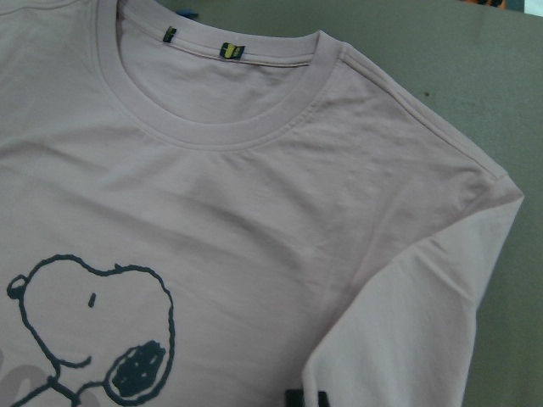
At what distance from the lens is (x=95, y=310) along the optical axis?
24.8 centimetres

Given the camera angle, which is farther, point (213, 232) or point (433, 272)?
point (213, 232)

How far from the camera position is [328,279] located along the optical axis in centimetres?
24.1

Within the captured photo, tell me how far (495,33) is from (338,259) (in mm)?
192

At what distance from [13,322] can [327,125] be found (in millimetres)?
242

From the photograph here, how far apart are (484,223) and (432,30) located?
142mm

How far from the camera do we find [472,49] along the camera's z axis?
0.887 feet

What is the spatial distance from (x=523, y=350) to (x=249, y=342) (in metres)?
0.157

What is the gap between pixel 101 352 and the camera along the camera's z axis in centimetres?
24.1

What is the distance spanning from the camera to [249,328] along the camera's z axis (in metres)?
0.237

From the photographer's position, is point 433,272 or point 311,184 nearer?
point 433,272

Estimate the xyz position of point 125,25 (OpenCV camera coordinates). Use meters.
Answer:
(-0.113, -0.137, 0.302)

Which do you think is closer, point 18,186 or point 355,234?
point 355,234

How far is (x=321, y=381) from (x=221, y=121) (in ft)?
0.583

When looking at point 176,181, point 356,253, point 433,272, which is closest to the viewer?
point 433,272

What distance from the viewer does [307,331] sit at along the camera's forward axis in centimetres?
23.4

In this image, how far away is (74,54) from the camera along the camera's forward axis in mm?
299

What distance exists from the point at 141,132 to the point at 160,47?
0.069m

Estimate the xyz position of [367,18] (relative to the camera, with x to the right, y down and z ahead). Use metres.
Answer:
(0.069, -0.133, 0.284)

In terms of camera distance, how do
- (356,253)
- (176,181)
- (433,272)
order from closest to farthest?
(433,272)
(356,253)
(176,181)

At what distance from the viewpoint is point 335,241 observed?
0.808 feet

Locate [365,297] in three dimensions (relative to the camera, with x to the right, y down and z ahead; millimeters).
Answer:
(49, 50, 206)

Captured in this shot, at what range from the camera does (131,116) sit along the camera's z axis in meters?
0.281
